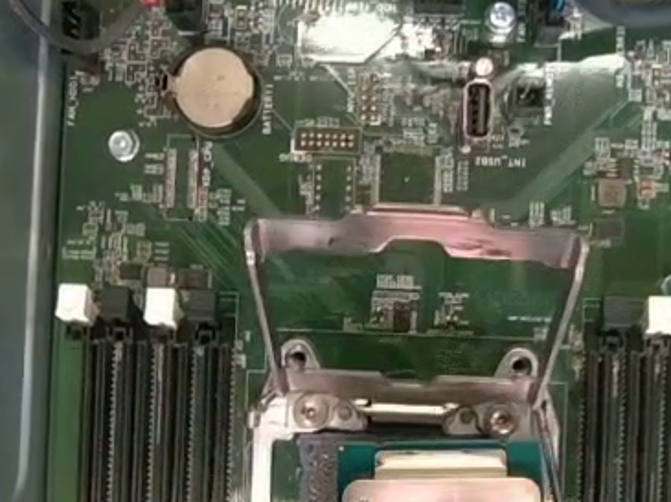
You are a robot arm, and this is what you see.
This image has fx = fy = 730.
### Looking through the camera, how would the coin battery at (216, 92) have to move, left/right, up/down and forward/back, to end up at the cpu cover at (418, 239)?
a) 5 centimeters to the left, 4 centimeters down, 0 centimeters forward b) 5 centimeters to the right, 4 centimeters up, 0 centimeters forward c) 5 centimeters to the left, 4 centimeters up, 0 centimeters forward d) 5 centimeters to the right, 4 centimeters down, 0 centimeters forward
d)

### Is the coin battery narrow enough to grasp if the fingers open to 5 centimeters?
a) No b) Yes
b)

